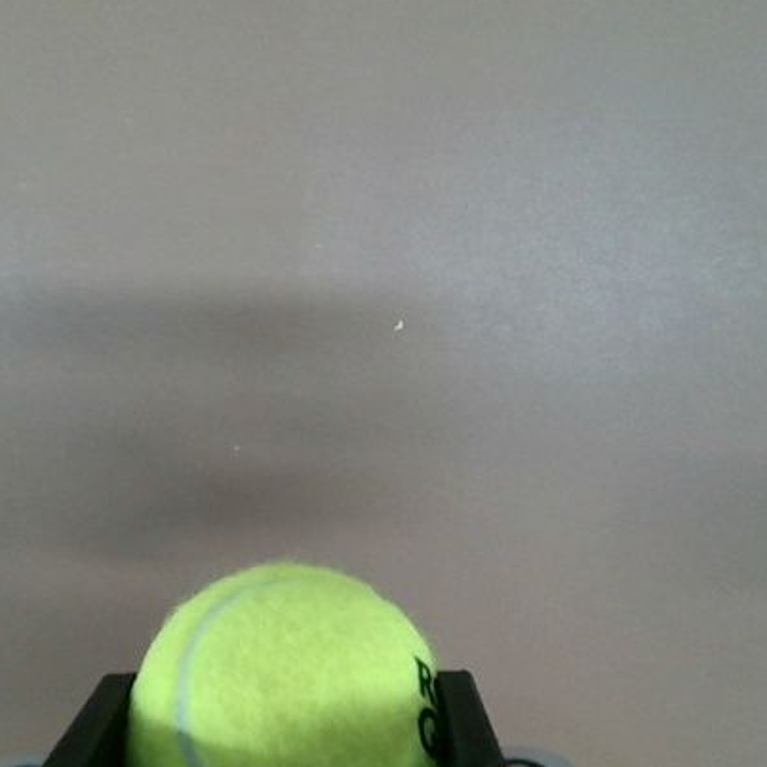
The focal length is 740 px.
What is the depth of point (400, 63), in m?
0.353
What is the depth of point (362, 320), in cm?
37.8
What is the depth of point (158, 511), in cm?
40.6
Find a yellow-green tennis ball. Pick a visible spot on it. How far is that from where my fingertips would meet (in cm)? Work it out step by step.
Where the fingertips would meet: pixel (287, 701), depth ≈ 16.4 cm
Yellow-green tennis ball: pixel (282, 716), depth ≈ 12.8 cm
Forward = object depth − fingertip depth = 12.8 − 16.4 = -3.6 cm
Right of the fingertips ≈ 0.2 cm
Down from the fingertips ≈ -1.0 cm
Total distance = √(forward² + right² + down²) = √((-3.6)² + 0.2² + (-1.0)²) = 3.7 cm
